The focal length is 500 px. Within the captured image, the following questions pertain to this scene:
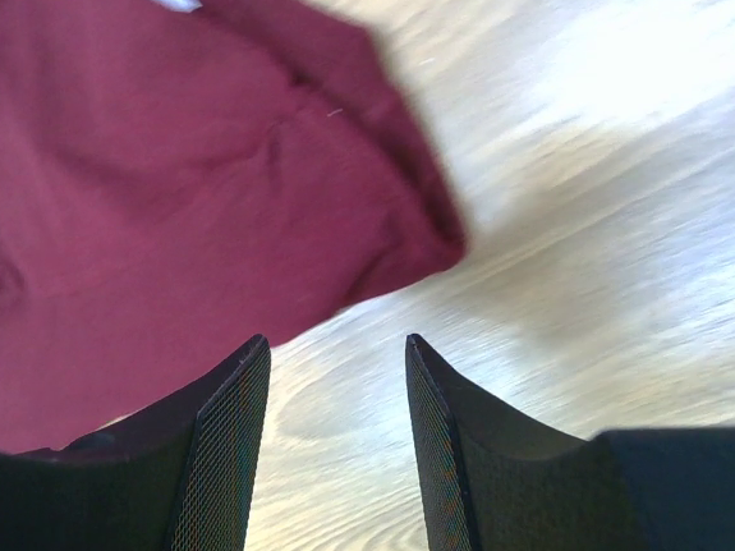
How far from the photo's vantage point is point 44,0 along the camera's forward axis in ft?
0.724

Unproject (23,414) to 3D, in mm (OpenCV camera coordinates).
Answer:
(-217, 88, 307)

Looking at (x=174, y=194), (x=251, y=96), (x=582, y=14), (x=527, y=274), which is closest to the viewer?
(x=582, y=14)

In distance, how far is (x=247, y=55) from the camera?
0.189 metres

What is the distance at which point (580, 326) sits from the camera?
166mm

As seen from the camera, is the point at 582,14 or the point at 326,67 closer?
the point at 582,14

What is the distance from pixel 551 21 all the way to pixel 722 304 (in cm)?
9.8

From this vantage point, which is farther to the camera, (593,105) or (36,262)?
(36,262)

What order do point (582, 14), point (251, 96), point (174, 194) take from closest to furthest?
point (582, 14)
point (251, 96)
point (174, 194)

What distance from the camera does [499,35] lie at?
0.155m

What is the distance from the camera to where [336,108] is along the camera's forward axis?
0.180 m

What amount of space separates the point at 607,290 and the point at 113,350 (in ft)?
0.771

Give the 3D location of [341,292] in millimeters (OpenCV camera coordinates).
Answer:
(-10, 6, 196)

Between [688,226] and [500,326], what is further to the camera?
[500,326]

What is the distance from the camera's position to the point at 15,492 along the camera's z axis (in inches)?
1.72

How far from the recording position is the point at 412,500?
0.208 metres

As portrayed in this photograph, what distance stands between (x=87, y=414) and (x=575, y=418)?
0.258 metres

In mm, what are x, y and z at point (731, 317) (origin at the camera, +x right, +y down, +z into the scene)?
(107, 12, 148)

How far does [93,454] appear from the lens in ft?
0.213

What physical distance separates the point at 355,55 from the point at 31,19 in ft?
0.547

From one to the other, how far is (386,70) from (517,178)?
57mm

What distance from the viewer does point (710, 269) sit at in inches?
5.81

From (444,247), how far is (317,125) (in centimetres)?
6.4
